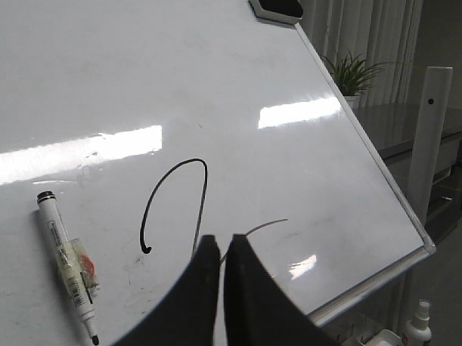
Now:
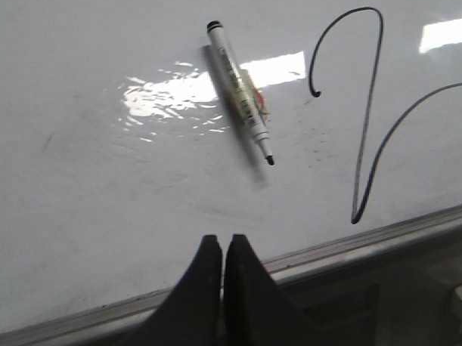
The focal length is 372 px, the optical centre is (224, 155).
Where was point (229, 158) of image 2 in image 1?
[53, 337]
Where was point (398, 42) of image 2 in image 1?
[218, 191]
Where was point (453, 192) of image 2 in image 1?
hidden
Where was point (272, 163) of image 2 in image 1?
[97, 343]
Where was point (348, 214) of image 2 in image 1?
out of view
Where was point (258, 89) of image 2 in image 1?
[89, 255]
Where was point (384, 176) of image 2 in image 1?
hidden
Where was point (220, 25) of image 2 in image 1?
[52, 196]
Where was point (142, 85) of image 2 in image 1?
out of view
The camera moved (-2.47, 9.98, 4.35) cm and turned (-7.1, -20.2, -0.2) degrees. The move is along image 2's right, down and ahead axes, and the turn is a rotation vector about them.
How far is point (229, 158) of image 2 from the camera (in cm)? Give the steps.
Same point in image 1: (53, 337)
Lens distortion: small
Corrected for the turn = (53, 337) rotated by (7.1, 20.2, 0.2) degrees = (199, 270)
Shift in y = 270 - 158 = 112 px
Pixels from centre = 270 - 155 = 115 px
Depth = (focal length * move down - pixels from centre * move ahead) / shift = (372 * 9.98 - 115 * 4.35) / 112 = (3712.56 - 500.25) / 112 = 3212.31 / 112 = 28.7 cm
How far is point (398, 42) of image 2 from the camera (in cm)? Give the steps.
Same point in image 1: (218, 191)
Lens distortion: small
Corrected for the turn = (218, 191) rotated by (7.1, 20.2, 0.2) degrees = (354, 145)
Shift in y = 145 - 42 = 103 px
Pixels from centre = 145 - 155 = -10 px
Depth = (focal length * move down - pixels from centre * move ahead) / shift = (372 * 9.98 - (-10) * 4.35) / 103 = (3712.56 - (-43.5)) / 103 = 3756.06 / 103 = 36.5 cm
